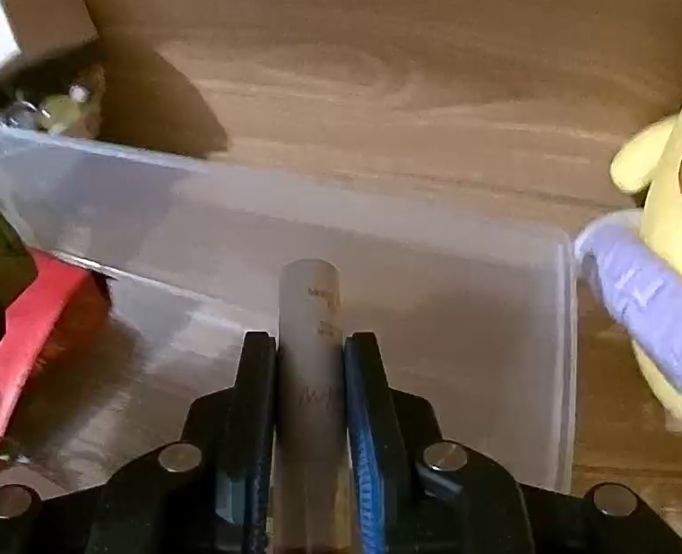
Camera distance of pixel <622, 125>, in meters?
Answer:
0.254
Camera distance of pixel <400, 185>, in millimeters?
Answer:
312
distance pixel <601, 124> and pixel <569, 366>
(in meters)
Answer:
0.172
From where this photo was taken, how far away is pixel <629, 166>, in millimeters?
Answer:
249
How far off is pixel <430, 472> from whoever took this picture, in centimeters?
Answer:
8.1
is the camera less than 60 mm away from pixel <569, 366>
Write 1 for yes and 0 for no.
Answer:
0
